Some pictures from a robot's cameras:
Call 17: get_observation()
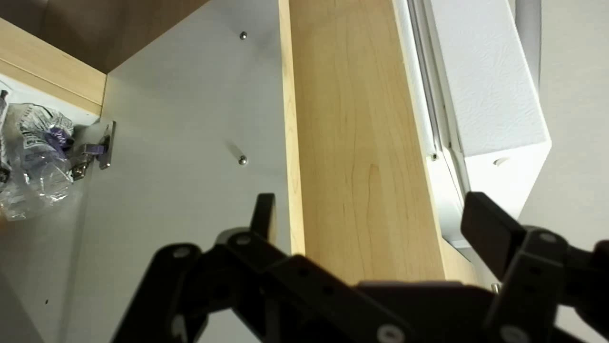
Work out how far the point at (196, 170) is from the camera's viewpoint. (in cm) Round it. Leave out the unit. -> 32
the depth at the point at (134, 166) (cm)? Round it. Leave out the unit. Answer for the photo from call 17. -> 39
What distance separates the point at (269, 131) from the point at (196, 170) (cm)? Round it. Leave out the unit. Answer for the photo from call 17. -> 9
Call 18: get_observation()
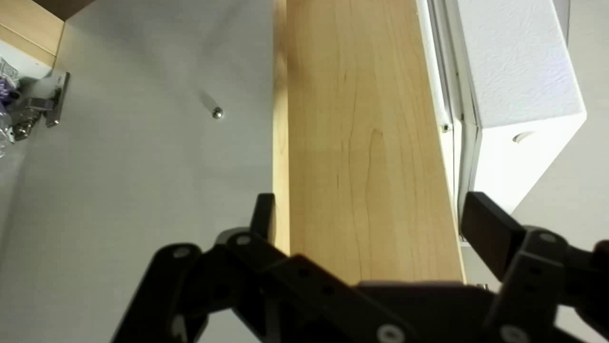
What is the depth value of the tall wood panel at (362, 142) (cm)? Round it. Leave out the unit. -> 25
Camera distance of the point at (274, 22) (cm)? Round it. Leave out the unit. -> 24
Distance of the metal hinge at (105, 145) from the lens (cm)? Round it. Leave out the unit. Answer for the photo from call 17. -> 44
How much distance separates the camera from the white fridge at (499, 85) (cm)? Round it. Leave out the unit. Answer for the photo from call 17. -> 30
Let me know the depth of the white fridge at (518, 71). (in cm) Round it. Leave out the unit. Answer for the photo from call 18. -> 25
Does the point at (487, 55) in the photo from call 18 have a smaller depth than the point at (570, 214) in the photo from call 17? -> Yes
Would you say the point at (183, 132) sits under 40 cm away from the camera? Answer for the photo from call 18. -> Yes
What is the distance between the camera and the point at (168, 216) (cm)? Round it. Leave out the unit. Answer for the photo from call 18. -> 23
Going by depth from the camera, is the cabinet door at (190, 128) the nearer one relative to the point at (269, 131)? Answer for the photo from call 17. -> No
